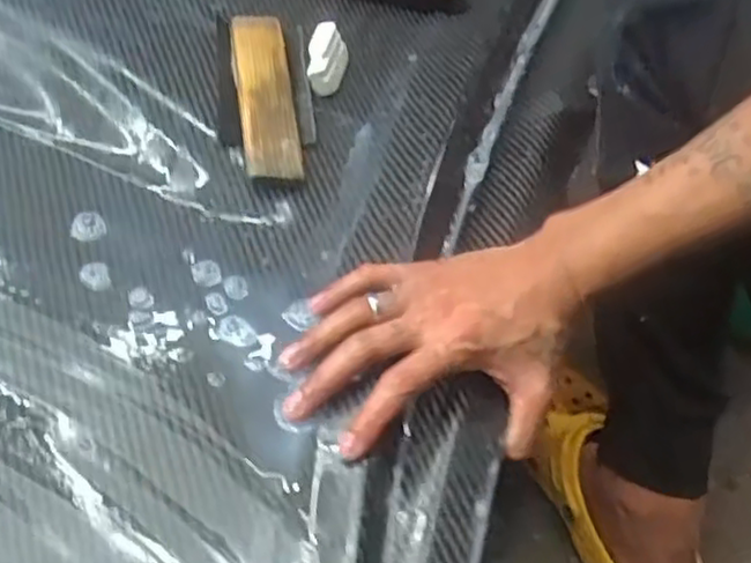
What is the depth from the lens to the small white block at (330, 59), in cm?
58.7
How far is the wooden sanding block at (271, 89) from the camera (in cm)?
55.7
